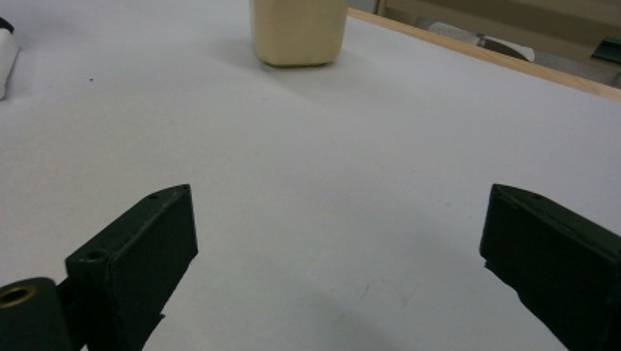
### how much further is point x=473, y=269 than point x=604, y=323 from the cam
100 mm.

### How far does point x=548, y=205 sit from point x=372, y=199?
Just about 116 mm.

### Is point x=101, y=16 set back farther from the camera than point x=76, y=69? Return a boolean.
true

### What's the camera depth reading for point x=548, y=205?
That's 79 mm.

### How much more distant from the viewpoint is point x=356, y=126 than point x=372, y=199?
Estimated 50 mm.

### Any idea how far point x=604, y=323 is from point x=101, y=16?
It's about 463 mm.

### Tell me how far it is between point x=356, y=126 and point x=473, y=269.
Estimated: 127 mm.

